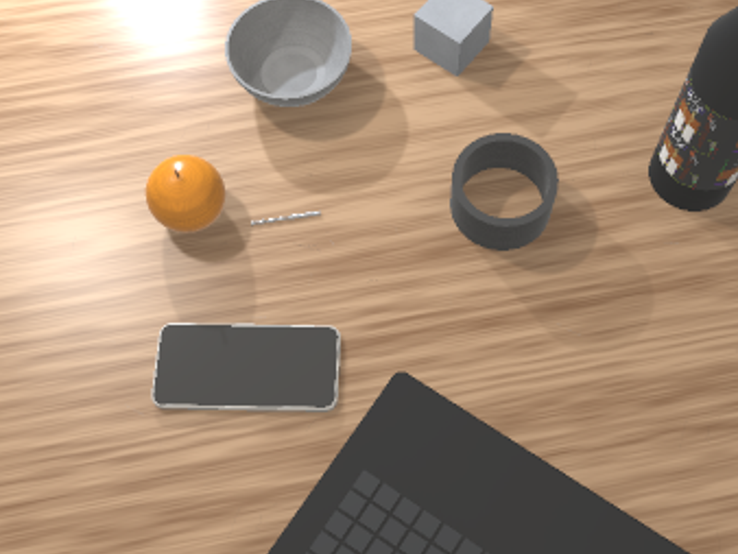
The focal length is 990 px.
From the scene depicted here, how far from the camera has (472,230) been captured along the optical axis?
85.4 cm

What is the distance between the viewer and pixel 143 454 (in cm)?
81.1

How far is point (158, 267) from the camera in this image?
0.877 metres

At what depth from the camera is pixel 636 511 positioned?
30.53 inches

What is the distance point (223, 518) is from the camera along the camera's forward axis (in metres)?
0.788

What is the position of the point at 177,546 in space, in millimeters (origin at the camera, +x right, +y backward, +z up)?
(-148, -781, -210)

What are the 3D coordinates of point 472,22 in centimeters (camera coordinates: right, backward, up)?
(9.5, -90.5, 23.2)

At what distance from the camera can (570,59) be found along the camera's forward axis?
3.108ft

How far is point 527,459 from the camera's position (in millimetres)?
784

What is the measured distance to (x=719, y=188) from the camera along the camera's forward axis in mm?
841

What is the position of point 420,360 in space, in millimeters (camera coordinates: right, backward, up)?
(43, -833, -71)

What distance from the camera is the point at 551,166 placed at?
847 mm
